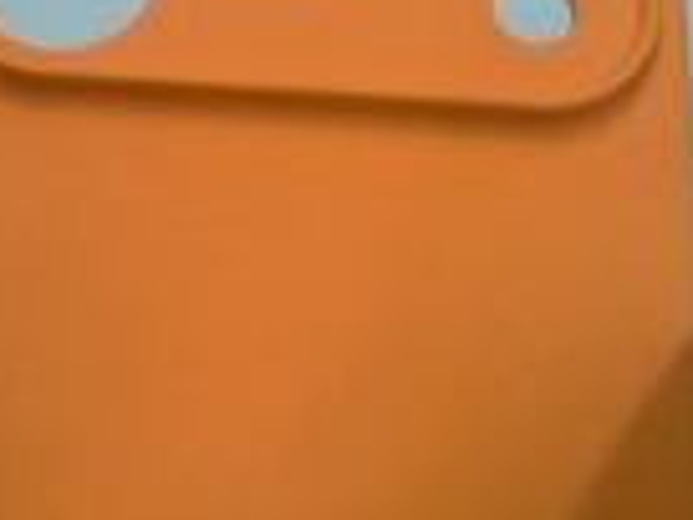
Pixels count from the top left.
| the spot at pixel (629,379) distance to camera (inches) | 4 |
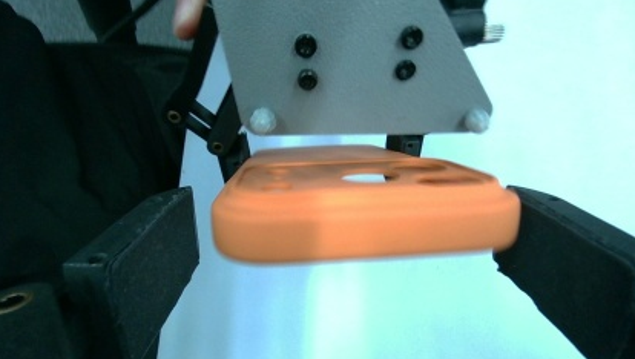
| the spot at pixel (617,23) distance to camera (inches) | 14 |
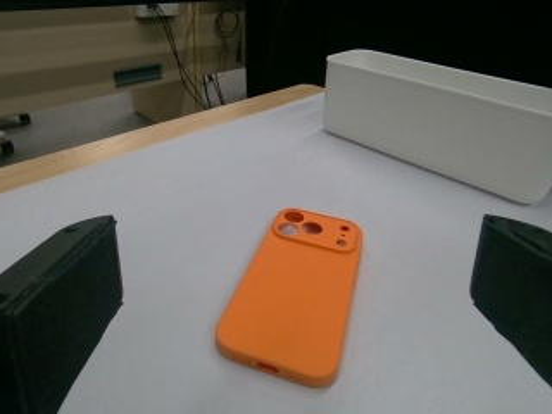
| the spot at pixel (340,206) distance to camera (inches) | 14 |
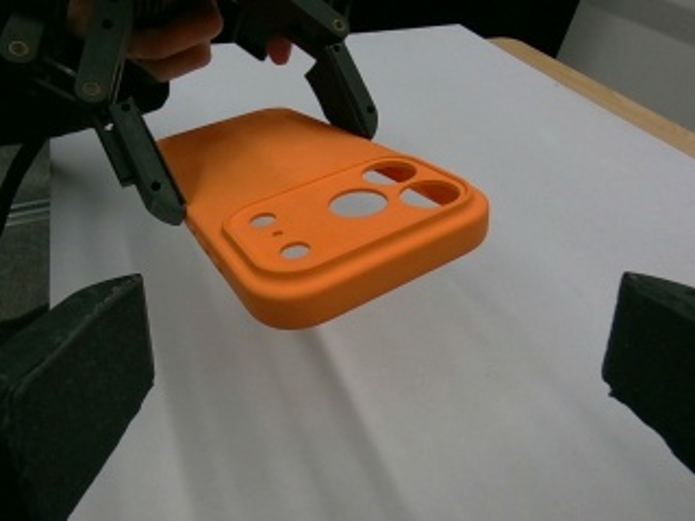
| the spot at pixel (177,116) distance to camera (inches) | 16 |
